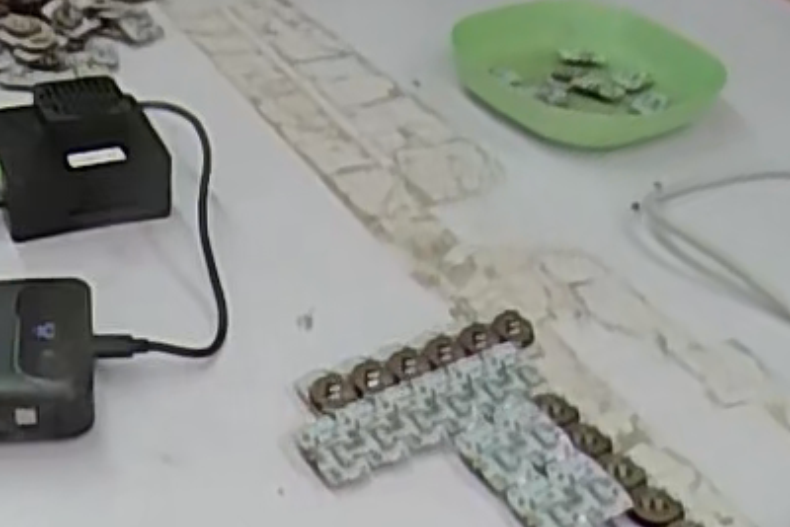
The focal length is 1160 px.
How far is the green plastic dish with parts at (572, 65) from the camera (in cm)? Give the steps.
Endpoints: (450, 38), (717, 96)
Actual span: about 15.8 cm
Apparent span = sqrt((717 - 450)^2 + (96 - 38)^2) = 273 px
Depth = focal length * actual span / apparent span = 1160 * 15.8 / 273 = 67.1 cm
